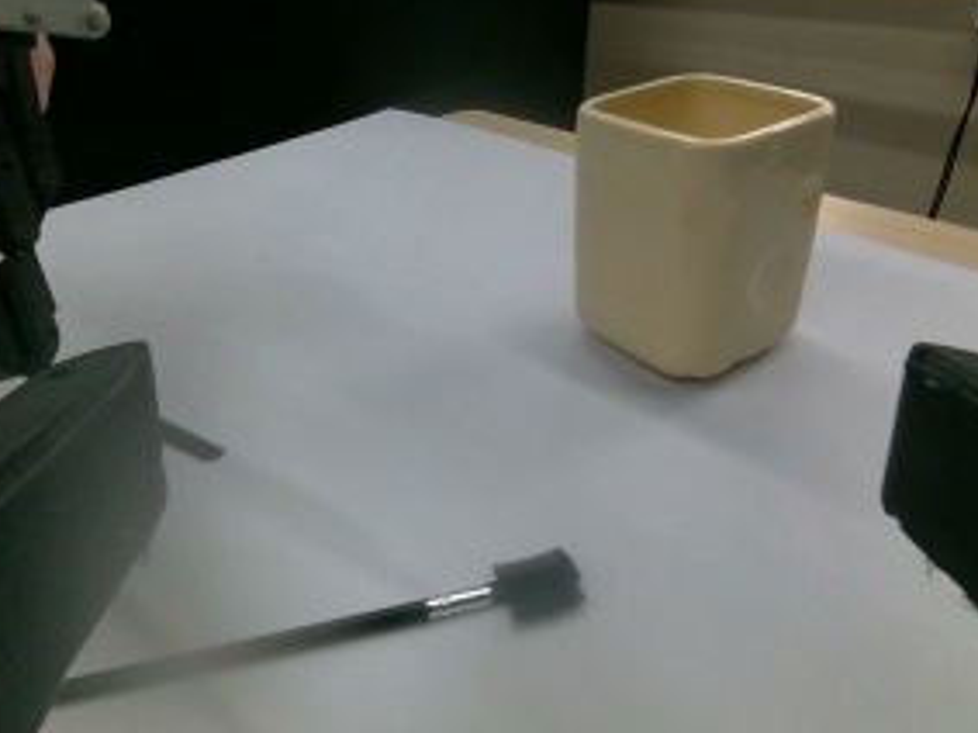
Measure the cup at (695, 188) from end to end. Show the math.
Physical size ≈ 13.7 cm
Opposite edges: (669, 375), (712, 77)
Apparent size = sqrt((712 - 669)^2 + (375 - 77)^2) = 301 px
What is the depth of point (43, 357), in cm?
25.8
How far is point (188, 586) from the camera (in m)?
0.250
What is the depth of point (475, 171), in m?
0.569
